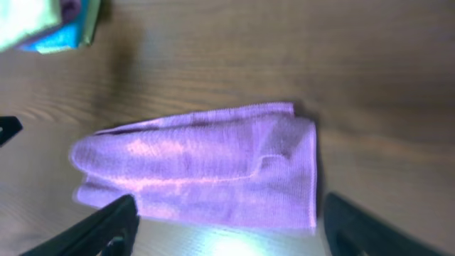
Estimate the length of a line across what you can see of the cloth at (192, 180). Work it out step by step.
Real size ≈ 12.3 cm
Opposite edges: (192, 222), (193, 113)
Apparent size = √((193 - 192)² + (222 - 113)²) = 109 px
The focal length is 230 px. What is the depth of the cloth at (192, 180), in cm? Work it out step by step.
Depth = focal length × real size / apparent size = 230 × 12.3 / 109 = 26.0 cm
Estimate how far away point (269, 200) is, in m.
0.211
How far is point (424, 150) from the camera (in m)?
0.185
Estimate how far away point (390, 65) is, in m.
0.206
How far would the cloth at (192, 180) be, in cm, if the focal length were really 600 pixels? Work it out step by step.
Depth = focal length × real size / apparent size = 600 × 12.3 / 109 = 67.7 cm
